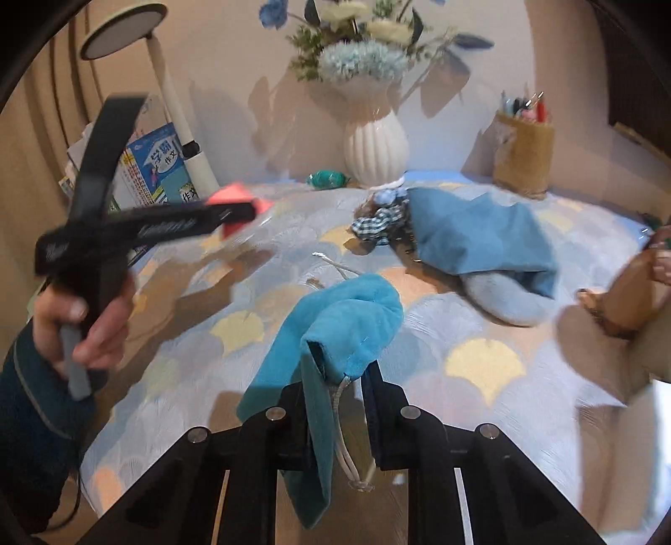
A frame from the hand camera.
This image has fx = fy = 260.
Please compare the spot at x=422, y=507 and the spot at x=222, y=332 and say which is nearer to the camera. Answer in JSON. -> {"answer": "spot at x=422, y=507"}
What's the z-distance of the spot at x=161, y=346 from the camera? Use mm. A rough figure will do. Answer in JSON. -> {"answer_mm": 210}
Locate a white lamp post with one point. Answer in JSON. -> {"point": [185, 138]}
